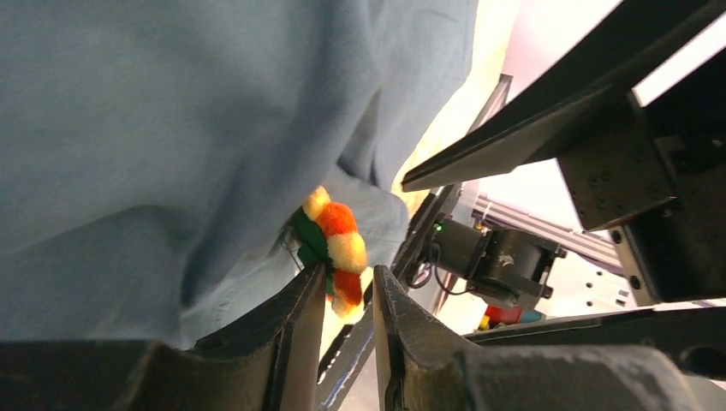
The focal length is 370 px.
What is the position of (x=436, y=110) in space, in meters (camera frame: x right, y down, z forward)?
(0.060, -0.084, 0.322)

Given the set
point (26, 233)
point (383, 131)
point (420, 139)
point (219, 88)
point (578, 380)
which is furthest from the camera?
point (420, 139)

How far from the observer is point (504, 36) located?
17.90 inches

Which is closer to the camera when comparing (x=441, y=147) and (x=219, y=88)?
(x=219, y=88)

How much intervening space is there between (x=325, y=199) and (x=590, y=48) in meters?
0.112

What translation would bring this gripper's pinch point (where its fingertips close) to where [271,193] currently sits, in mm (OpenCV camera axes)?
(-31, -30, -2)

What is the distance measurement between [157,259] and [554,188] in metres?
0.707

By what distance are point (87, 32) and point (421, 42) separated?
0.200 m

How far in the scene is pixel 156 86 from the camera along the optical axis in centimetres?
9.7

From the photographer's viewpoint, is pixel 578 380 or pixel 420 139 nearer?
pixel 578 380

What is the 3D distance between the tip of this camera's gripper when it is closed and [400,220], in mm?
89

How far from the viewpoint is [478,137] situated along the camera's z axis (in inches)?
5.61

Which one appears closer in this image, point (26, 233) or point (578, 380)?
point (578, 380)

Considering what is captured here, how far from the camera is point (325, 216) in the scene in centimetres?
15.5

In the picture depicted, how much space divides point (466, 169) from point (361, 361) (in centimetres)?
34.2

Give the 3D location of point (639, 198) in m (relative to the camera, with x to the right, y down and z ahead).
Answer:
(0.104, -0.003, 0.140)

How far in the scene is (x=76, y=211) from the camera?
0.300ft

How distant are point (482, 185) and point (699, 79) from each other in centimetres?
66.1

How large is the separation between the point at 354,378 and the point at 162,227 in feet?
1.255

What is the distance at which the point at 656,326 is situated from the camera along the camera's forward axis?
0.367 ft

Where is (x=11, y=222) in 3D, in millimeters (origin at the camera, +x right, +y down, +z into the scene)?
(-79, 3, 81)

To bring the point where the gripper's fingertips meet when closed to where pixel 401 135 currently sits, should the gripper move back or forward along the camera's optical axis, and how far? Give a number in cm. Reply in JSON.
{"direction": "forward", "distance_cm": 12.5}

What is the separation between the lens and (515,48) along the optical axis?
545 mm

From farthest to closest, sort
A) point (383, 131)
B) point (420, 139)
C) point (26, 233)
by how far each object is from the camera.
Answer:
point (420, 139) > point (383, 131) > point (26, 233)

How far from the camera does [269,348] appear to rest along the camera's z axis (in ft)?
0.221

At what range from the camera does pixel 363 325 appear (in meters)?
0.388

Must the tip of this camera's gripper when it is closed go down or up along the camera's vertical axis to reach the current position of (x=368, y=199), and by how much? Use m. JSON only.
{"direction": "up", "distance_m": 0.028}
